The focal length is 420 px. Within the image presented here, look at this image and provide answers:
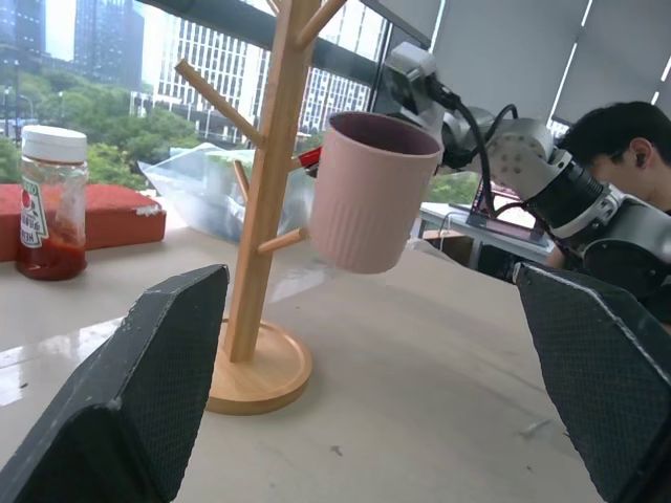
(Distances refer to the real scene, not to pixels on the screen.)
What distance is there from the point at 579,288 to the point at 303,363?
11.59 inches

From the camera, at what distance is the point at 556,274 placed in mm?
88

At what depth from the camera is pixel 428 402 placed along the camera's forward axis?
14.07 inches

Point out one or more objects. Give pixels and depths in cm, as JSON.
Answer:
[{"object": "mug", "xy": [368, 190], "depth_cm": 25.4}, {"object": "person", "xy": [619, 136], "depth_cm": 81.1}]

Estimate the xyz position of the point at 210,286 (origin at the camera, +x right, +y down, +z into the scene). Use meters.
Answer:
(-0.026, 0.007, 0.086)

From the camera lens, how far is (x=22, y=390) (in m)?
0.261

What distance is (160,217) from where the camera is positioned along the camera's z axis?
0.554m

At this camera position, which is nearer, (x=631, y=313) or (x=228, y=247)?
(x=631, y=313)

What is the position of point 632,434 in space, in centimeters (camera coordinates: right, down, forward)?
(4.6, 2.8, 6.3)

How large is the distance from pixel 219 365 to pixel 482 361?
283 millimetres

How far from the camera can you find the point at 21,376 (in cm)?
27.1

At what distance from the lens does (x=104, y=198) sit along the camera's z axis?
508 mm

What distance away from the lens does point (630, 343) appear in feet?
0.210

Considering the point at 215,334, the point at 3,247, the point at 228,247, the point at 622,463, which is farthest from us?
the point at 228,247

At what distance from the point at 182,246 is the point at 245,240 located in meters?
0.304

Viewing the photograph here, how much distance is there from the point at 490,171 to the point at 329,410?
0.240 metres

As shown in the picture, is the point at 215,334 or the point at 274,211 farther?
the point at 274,211

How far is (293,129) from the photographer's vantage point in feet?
0.897
